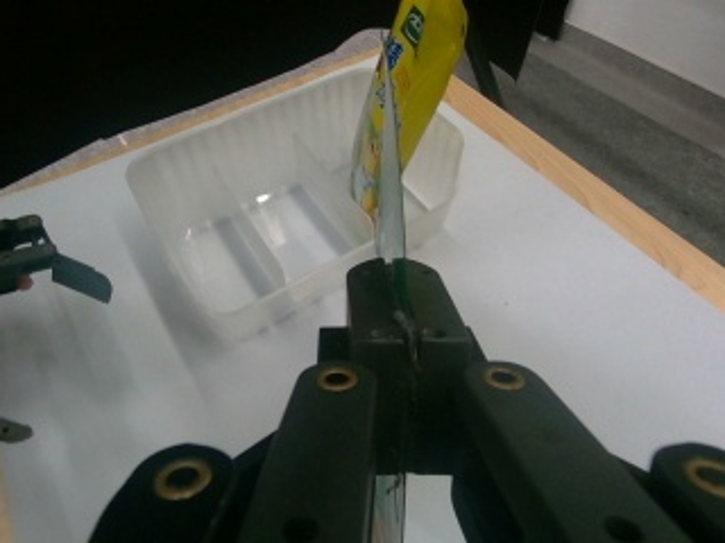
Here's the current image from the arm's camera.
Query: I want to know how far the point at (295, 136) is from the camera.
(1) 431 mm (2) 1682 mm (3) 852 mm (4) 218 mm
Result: 1
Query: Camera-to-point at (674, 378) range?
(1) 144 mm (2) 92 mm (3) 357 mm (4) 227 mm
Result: 3
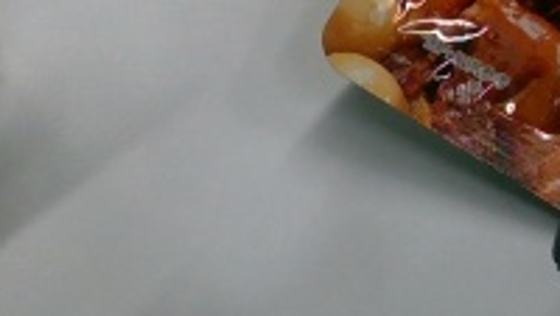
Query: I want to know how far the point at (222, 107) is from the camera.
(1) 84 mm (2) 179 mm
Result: 2
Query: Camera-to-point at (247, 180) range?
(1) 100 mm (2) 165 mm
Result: 2
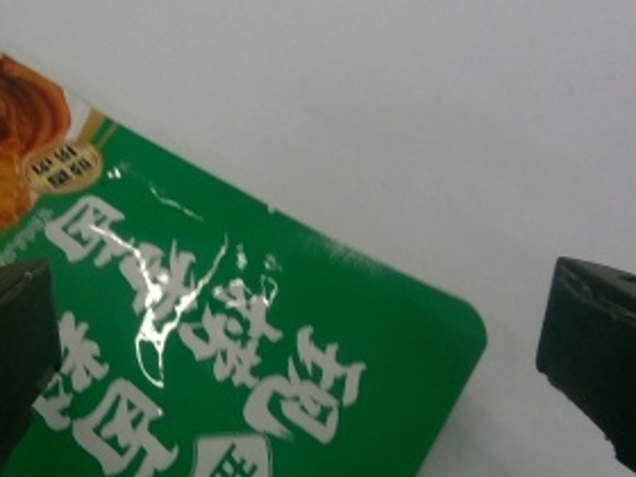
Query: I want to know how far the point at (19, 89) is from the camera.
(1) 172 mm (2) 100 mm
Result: 1
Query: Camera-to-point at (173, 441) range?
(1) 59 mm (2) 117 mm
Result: 2
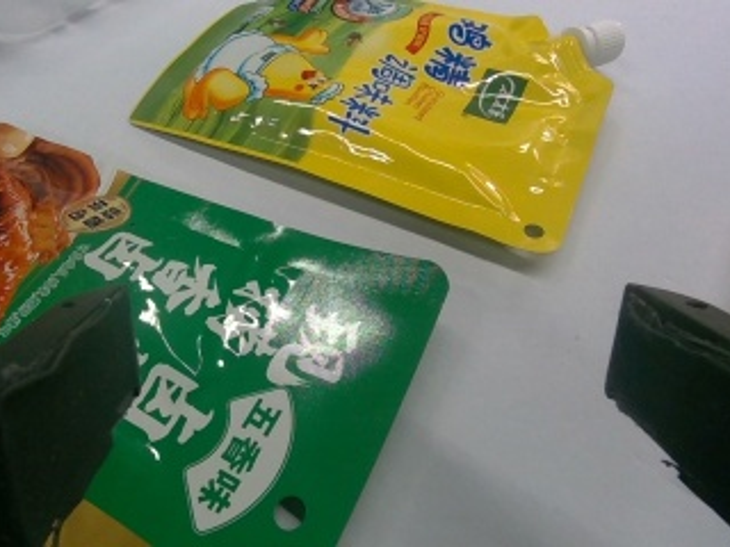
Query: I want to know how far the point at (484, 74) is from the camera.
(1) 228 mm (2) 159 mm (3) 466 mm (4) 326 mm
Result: 1
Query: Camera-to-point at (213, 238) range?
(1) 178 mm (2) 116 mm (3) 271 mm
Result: 1
